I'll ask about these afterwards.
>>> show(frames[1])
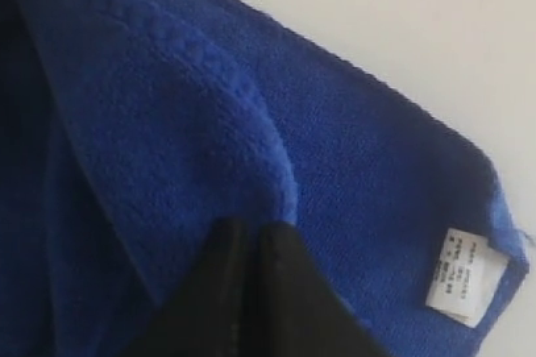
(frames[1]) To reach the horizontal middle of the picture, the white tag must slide left.
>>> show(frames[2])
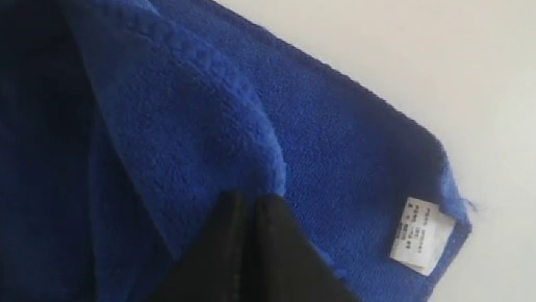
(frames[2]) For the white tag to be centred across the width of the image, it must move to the left.
